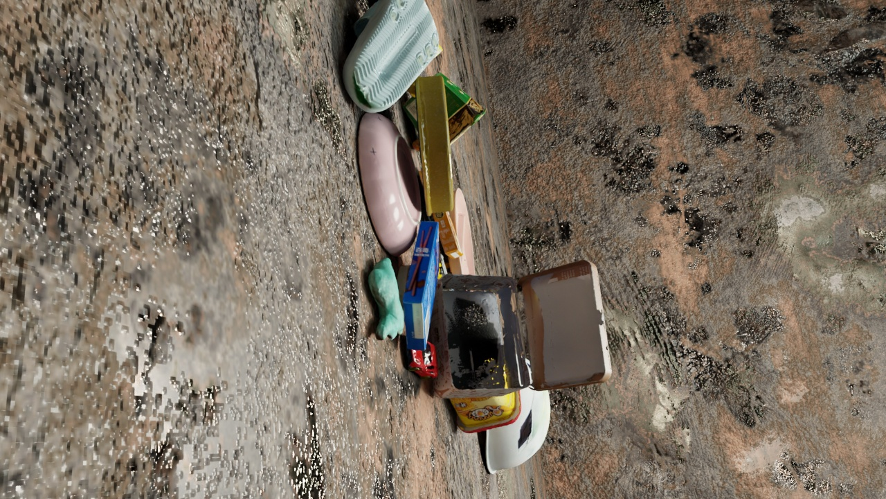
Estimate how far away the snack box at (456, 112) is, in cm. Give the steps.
Endpoints: (411, 86), (466, 130)
True size ≈ 12.2 cm
Size in the image = √((466 − 411)² + (130 − 86)²) = 70 px
Focal length ≈ 640 px
Depth = focal length × true size ÷ size in the image = 640 × 12.2 ÷ 70 = 111.5 cm
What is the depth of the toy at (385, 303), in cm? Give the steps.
Endpoints: (381, 259), (393, 339)
True size ≈ 9.1 cm
Size in the image = √((393 − 381)² + (339 − 259)²) = 81 px
Depth = focal length × true size ÷ size in the image = 640 × 9.1 ÷ 81 = 71.9 cm
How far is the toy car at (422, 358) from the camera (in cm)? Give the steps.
Endpoints: (428, 342), (427, 377)
True size ≈ 4.7 cm
Size in the image = √((428 − 427)² + (377 − 342)²) = 35 px
Depth = focal length × true size ÷ size in the image = 640 × 4.7 ÷ 35 = 85.9 cm
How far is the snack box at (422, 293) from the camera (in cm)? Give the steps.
Endpoints: (430, 221), (410, 349)
True size ≈ 16.8 cm
Size in the image = √((430 − 410)² + (349 − 221)²) = 130 px
Depth = focal length × true size ÷ size in the image = 640 × 16.8 ÷ 130 = 82.7 cm
